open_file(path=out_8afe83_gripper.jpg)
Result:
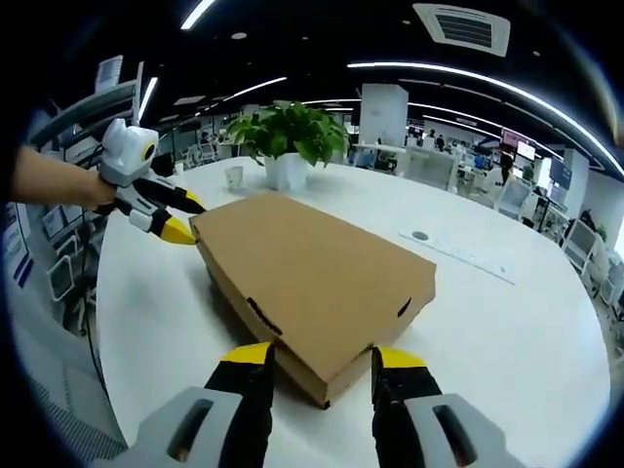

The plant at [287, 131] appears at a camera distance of 514 millimetres.
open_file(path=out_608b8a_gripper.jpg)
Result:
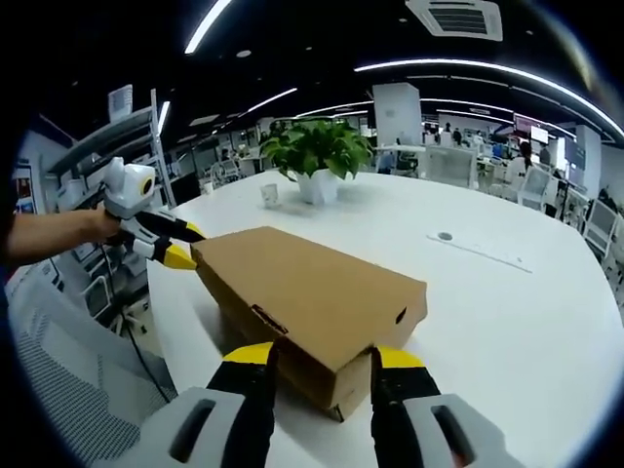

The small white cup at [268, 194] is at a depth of 754 millimetres.
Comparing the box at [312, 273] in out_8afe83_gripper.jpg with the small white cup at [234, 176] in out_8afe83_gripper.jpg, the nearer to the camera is the box.
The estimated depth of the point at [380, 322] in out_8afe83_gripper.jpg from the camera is 114 millimetres.
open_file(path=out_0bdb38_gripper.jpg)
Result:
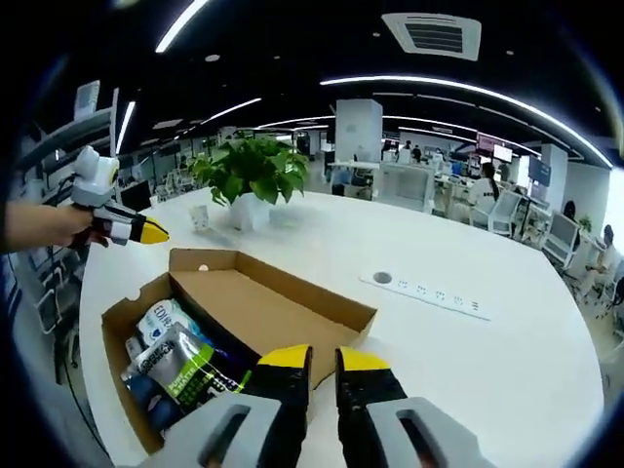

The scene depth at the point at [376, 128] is 4946 millimetres.
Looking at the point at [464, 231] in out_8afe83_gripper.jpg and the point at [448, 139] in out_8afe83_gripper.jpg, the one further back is the point at [448, 139] in out_8afe83_gripper.jpg.
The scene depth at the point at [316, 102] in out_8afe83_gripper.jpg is 5096 millimetres.
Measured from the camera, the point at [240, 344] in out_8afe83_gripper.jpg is 199 millimetres away.
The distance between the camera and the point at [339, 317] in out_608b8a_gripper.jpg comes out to 123 millimetres.
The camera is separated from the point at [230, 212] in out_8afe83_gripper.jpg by 252 millimetres.
